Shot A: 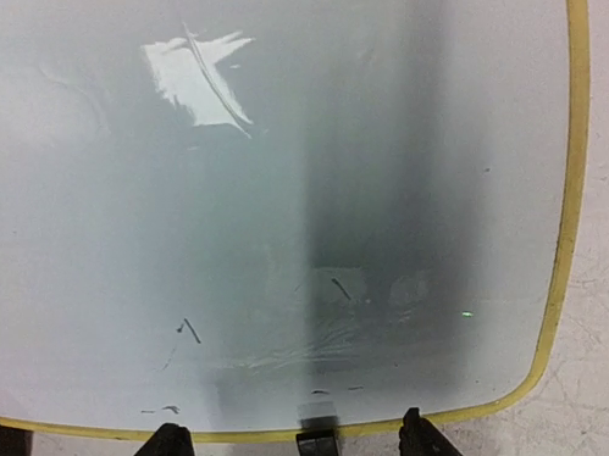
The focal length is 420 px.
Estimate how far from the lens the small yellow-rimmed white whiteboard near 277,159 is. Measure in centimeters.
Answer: 9 centimetres.
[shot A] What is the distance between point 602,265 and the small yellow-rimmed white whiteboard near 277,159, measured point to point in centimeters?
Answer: 19 centimetres.
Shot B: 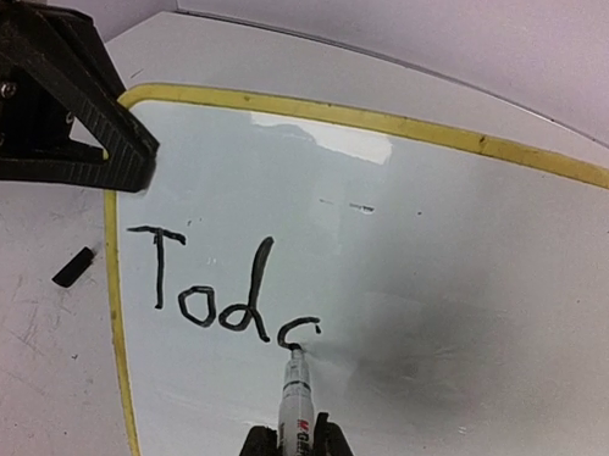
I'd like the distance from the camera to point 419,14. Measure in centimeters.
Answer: 51 centimetres.
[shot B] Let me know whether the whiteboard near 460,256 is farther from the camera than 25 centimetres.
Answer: No.
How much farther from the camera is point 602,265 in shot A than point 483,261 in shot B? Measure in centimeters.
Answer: 6 centimetres.
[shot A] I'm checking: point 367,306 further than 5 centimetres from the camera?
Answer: Yes.
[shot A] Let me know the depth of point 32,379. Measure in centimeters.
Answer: 13 centimetres.
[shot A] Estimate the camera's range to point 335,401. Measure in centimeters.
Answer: 13 centimetres.
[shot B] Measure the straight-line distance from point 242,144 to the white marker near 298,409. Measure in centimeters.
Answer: 8 centimetres.
